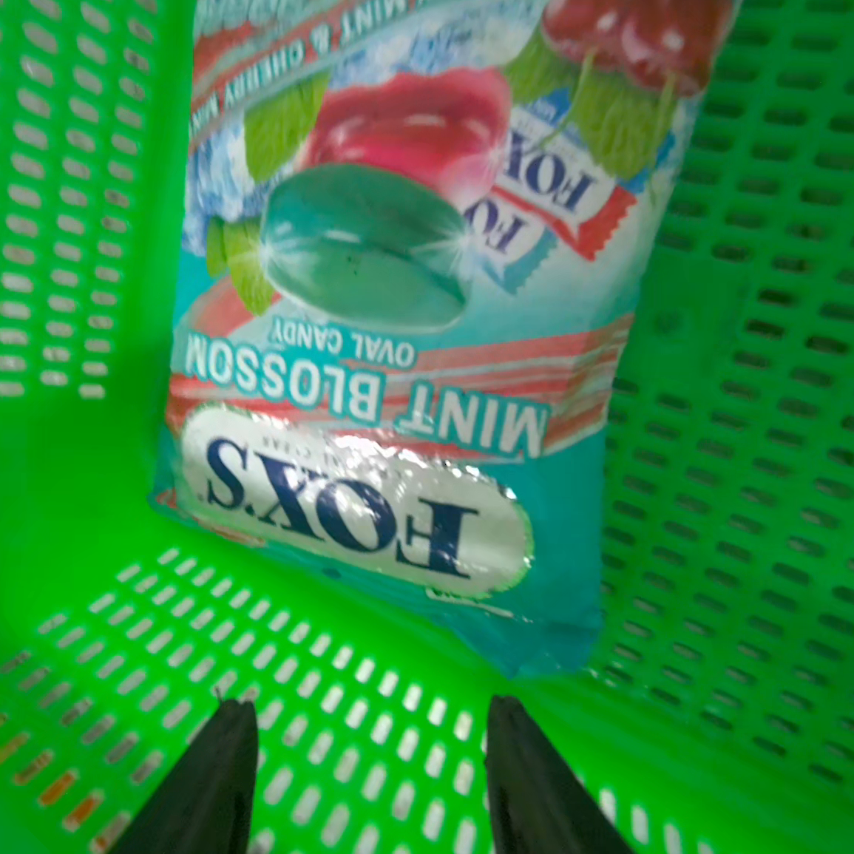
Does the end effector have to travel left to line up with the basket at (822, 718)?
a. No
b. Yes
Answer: a.
